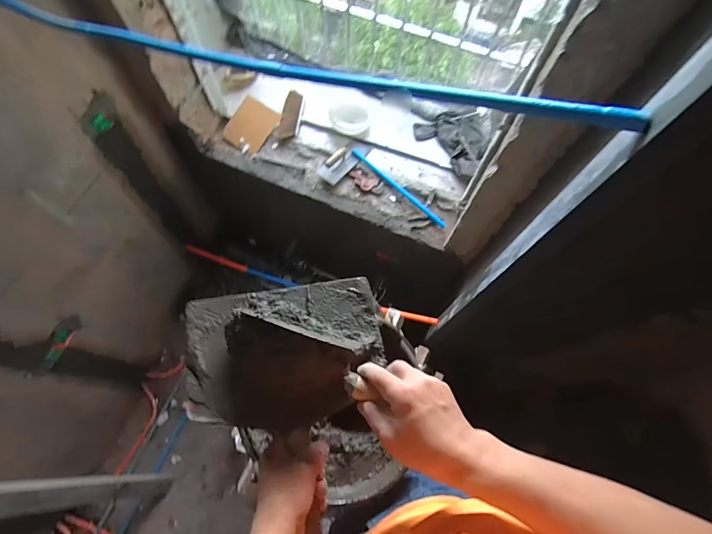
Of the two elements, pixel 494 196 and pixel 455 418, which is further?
pixel 494 196

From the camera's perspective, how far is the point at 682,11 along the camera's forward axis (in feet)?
1.83

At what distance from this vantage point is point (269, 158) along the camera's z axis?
1677 millimetres

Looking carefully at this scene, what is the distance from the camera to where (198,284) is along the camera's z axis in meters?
2.24

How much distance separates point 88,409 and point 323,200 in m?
1.56

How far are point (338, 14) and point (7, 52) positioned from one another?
116.3cm

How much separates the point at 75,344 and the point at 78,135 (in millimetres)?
902

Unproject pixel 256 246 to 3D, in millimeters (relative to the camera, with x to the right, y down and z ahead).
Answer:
(-591, -124, 2199)

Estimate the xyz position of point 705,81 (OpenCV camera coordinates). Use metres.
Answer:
(0.344, -0.183, 0.364)

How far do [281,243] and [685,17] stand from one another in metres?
1.86

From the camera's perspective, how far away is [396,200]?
1602mm

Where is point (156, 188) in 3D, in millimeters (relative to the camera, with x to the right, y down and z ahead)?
(-922, -361, 1708)

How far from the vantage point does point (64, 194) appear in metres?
1.31

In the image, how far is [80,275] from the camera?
1.50 m

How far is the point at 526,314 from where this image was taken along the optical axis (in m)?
1.21

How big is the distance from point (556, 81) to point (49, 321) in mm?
1842

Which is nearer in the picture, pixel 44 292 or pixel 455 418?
pixel 455 418

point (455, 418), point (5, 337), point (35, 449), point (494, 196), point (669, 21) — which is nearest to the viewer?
point (455, 418)

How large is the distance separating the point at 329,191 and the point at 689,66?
4.325 ft

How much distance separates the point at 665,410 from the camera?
2.786 ft

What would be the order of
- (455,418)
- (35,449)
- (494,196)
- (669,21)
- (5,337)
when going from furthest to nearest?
1. (35,449)
2. (5,337)
3. (494,196)
4. (669,21)
5. (455,418)

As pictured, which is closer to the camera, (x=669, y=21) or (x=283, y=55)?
(x=669, y=21)

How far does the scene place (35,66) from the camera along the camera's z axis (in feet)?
3.46
